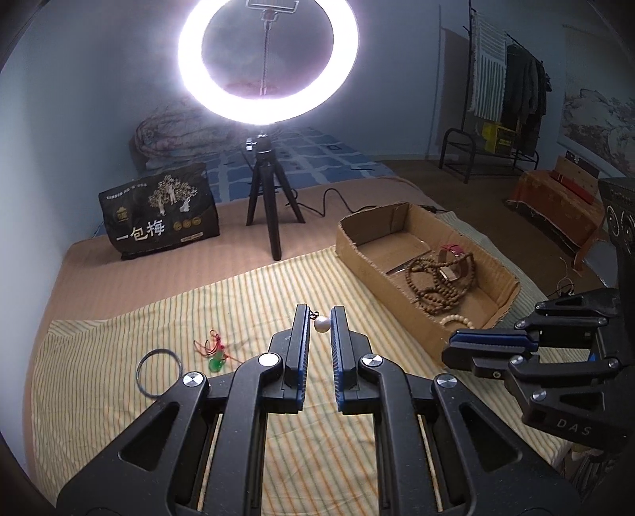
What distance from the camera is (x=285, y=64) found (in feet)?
0.87

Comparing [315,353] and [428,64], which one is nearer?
[315,353]

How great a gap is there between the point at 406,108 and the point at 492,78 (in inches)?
33.45

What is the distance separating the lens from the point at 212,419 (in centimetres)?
6.1

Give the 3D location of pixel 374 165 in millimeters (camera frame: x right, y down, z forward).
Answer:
(198, -300, 812)

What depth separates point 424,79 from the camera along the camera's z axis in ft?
4.97

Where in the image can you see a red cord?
(218,345)

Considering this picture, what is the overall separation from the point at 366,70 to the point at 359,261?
1.72 m

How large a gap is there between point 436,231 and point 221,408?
0.41 metres

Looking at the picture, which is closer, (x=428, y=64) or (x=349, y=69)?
(x=349, y=69)

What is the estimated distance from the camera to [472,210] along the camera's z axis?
125.8cm

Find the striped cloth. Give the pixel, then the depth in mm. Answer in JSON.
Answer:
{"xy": [246, 302], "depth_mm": 323}

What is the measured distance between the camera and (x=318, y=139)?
1156 mm

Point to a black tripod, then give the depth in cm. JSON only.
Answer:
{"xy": [270, 210], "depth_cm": 38.8}

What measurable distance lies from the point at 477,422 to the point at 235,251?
0.42 m

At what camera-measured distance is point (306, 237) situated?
0.45 metres

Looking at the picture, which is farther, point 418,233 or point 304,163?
point 304,163

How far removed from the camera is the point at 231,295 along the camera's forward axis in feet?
1.08

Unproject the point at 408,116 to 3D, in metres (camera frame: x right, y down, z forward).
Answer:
(0.746, -1.109, 1.700)

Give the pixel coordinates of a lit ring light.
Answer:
(270,60)

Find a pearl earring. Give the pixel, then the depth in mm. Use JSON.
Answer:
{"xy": [322, 324], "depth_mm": 135}

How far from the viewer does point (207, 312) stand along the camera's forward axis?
0.30m

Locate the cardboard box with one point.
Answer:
(369,254)
